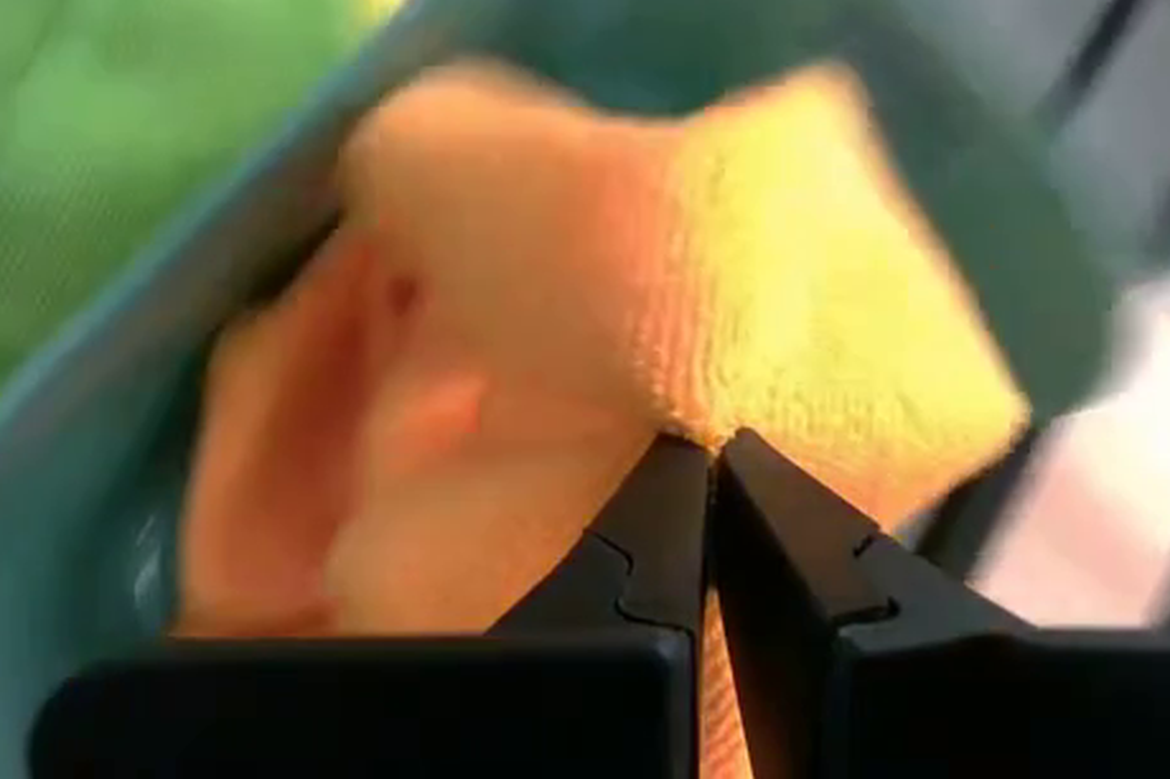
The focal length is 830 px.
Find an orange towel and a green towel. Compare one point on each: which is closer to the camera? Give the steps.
Orange towel: at (598, 278), depth ≈ 11.5 cm
Green towel: at (82, 16), depth ≈ 20.7 cm
Comparison: 11.5 < 20.7
Closer: orange towel
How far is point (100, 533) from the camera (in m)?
0.18
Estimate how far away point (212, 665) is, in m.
0.04
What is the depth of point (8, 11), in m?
0.21
